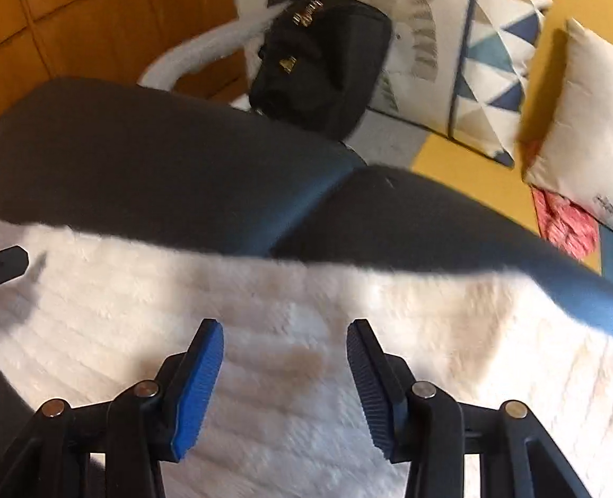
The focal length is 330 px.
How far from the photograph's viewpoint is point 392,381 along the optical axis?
7.9 centimetres

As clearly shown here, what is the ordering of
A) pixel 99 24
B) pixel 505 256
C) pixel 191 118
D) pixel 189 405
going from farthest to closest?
pixel 99 24 > pixel 191 118 > pixel 505 256 > pixel 189 405

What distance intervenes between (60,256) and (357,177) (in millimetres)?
202

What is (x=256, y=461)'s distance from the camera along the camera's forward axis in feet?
0.33

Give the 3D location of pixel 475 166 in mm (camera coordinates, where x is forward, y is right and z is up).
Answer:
(495, 294, 139)

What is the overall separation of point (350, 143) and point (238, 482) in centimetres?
53.0

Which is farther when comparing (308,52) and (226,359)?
(308,52)

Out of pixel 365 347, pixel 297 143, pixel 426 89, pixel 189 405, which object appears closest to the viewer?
pixel 189 405

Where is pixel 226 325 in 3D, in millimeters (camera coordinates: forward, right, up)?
(134, -34, -33)

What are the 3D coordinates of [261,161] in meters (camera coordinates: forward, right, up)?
(0.229, -0.032, 0.063)

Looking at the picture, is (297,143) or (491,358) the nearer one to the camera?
(491,358)

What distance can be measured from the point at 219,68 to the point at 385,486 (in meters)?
1.31

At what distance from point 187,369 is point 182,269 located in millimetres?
74

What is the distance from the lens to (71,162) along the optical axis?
0.840 feet

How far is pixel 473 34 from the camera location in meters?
0.38

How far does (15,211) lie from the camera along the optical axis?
0.21 m

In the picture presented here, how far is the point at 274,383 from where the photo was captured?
0.391 ft

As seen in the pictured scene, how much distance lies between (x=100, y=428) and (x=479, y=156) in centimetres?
61.3

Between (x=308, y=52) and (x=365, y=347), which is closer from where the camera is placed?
(x=365, y=347)

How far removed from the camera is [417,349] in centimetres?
12.2

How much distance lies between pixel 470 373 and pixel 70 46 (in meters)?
1.04

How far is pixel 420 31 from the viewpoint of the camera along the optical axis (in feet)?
1.40

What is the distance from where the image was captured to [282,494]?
0.308 ft
